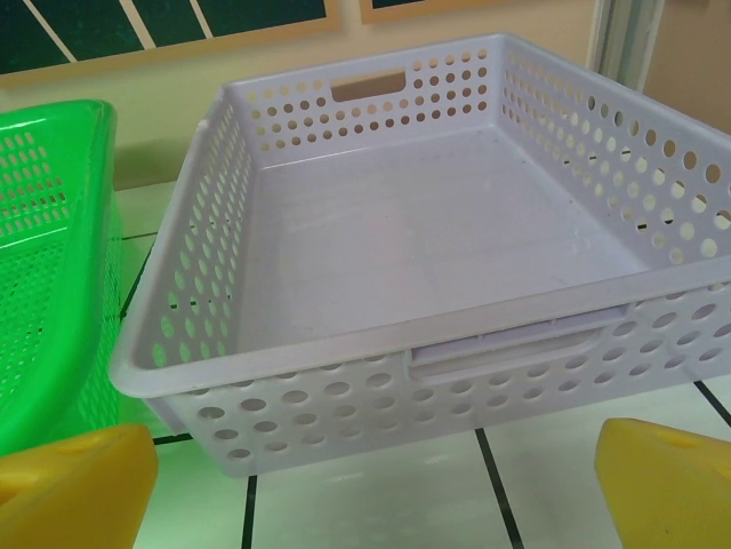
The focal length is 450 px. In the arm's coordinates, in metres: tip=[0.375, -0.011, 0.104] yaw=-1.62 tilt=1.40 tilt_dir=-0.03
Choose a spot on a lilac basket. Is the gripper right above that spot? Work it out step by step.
Lilac basket: at (434, 263)
Going straight down, the gripper lands: below the image
Gap right in the image ≈ 0.030 m
Gap up in the image ≈ 0.180 m
Image right, in the arm's axes = (cos(yaw), sin(yaw)) = (cos(-1.62), sin(-1.62)) = (-0.049, -0.999)
Image up, in the arm's axes = (-sin(yaw), cos(yaw)) = (0.999, -0.049)
Move = gap right × image right + gap up × image up = 0.030 × (-0.049, -0.999) + 0.180 × (0.999, -0.049) = (0.178, -0.039) m
New position = tip + move = (0.375, -0.011) + (0.178, -0.039) = (0.553, -0.050) m
Length of the move = √(0.178² + (-0.039)²) = 0.182 m
Lined up (within 0.02 m)? 0.182 ≥ 0.02, so no
